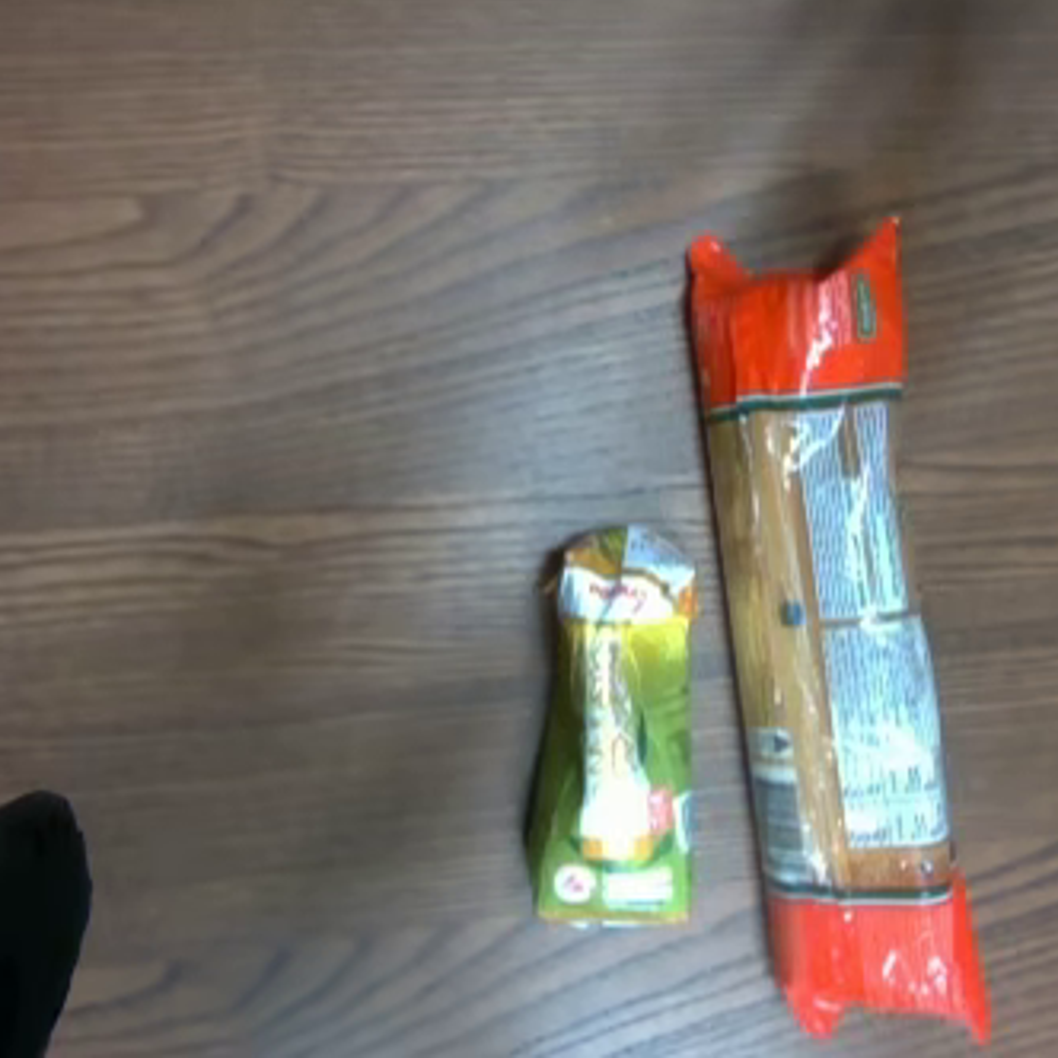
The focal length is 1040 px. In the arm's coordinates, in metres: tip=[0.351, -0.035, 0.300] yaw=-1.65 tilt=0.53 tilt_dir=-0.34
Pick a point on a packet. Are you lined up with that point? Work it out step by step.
Packet: pixel (795, 329)
Where the gripper would land: (491, 618)
Gap right in the picture ~ 0.104 m
Gap up in the picture ~ 0.107 m
Picture right, in the arm's axes = (cos(yaw), sin(yaw)) = (cos(-1.65), sin(-1.65)) = (-0.079, -0.997)
Picture up, in the arm's axes = (-sin(yaw), cos(yaw)) = (0.997, -0.079)
Move = gap right * picture right + gap up * picture up = 0.104 * (-0.079, -0.997) + 0.107 * (0.997, -0.079) = (0.098, -0.112) m
Goal = tip + move = (0.351, -0.035) + (0.098, -0.112) = (0.449, -0.147) m
Distance to move = sqrt(0.098**2 + (-0.112)**2) = 0.149 m
Lined up (within 0.02 m)? 0.149 >= 0.02, so no
